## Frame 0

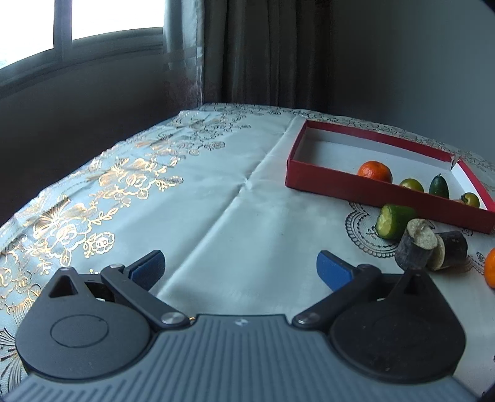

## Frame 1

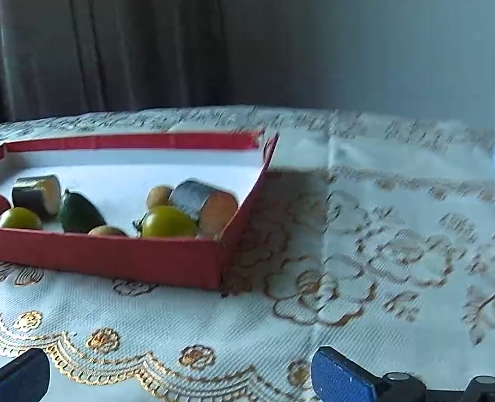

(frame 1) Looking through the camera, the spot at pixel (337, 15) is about 1054mm away.
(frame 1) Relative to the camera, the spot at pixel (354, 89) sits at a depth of 1119mm.
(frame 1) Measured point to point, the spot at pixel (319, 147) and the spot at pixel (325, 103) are 786mm apart.
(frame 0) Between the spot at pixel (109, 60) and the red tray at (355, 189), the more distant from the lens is the spot at pixel (109, 60).
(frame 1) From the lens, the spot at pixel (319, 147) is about 451mm away.
